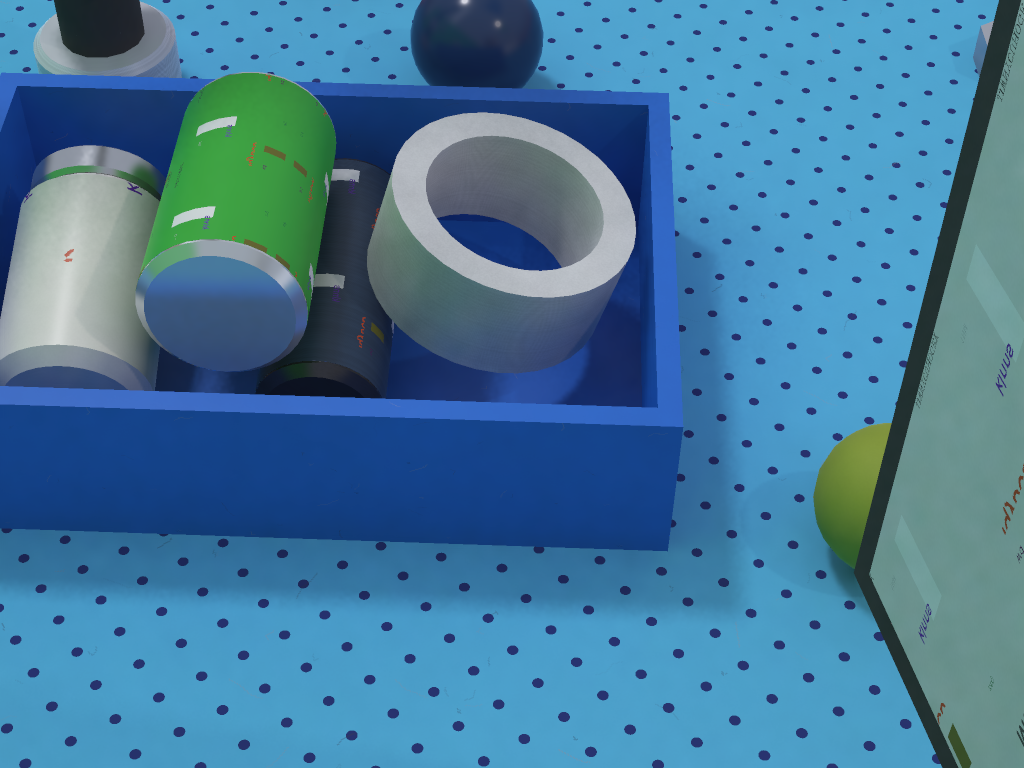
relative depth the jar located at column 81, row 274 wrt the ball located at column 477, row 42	-14.4 centimeters.
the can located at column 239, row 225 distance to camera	66.4 centimeters.
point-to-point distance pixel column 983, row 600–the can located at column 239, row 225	34.0 centimeters.
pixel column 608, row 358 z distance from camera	77.8 centimeters.
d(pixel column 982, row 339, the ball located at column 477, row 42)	49.2 centimeters.
